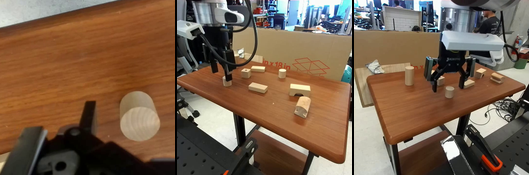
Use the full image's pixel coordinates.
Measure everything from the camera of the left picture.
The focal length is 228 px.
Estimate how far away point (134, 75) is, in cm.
18.6
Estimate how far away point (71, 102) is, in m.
0.19
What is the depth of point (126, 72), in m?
0.19
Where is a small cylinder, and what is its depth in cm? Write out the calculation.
Pixel: (140, 118)
Opposite edges: (119, 123), (156, 109)
Apparent span = sqrt((156 - 119)^2 + (123 - 109)^2) = 40 px
True span: about 2.7 cm
Distance = focal length * true span / apparent span = 228 * 2.7 / 40 = 15.4 cm
